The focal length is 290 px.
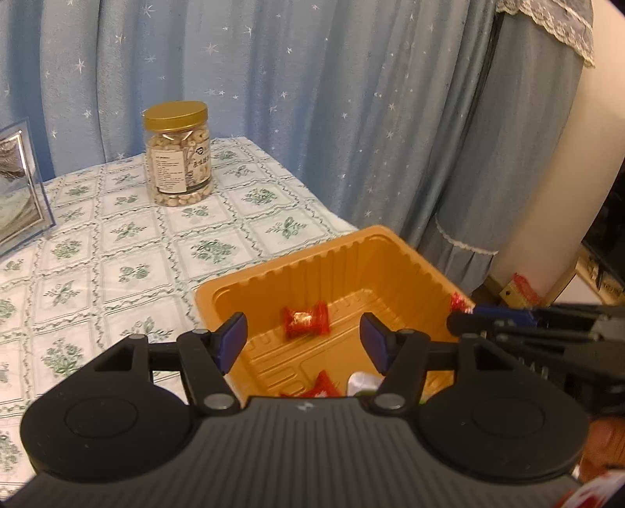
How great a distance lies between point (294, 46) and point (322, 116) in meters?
0.225

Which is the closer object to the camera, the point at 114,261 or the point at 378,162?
the point at 114,261

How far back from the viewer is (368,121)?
920 millimetres

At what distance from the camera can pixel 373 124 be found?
0.956 meters

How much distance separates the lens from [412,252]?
0.286m

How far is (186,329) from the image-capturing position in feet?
0.839

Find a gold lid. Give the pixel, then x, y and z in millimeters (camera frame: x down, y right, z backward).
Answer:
(175, 117), at (-172, -170, -331)

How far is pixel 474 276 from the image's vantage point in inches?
47.40

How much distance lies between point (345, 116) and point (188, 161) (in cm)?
52.9

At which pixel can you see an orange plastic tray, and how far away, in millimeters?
(395, 254), 297 millimeters

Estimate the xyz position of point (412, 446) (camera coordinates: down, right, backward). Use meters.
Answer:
(0.039, 0.021, -0.045)

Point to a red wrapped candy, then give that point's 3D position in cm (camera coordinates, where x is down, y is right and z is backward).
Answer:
[306, 319], at (6.7, 0.1, -26.5)

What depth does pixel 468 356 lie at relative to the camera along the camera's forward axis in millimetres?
75

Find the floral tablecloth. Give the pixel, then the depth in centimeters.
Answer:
(117, 250), 31.6 centimeters

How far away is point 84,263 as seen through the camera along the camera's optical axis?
0.288m

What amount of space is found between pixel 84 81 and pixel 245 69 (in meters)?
0.351

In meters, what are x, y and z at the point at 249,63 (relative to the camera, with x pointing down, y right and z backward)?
(-0.404, -0.120, -0.541)

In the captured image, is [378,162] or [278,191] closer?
[278,191]

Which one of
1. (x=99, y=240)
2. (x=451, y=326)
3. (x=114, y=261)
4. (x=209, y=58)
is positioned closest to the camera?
(x=451, y=326)

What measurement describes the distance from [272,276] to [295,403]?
0.623 feet

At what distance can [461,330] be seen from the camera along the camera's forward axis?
177 millimetres
